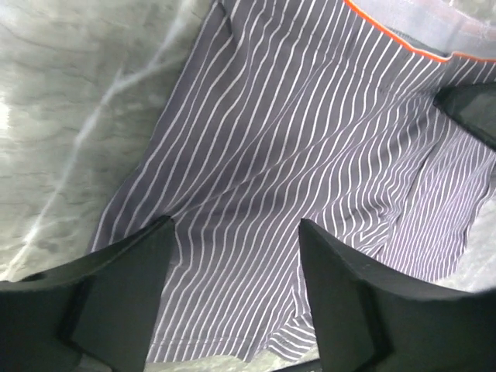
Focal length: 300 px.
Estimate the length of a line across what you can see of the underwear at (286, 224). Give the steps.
Actual size ≈ 23.0 cm
Endpoints: (222, 354), (383, 29)
Size in the image = √((383 − 222)² + (354 − 29)²) = 363 px
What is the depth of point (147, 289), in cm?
11.3
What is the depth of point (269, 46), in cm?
13.4
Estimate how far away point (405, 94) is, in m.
0.182
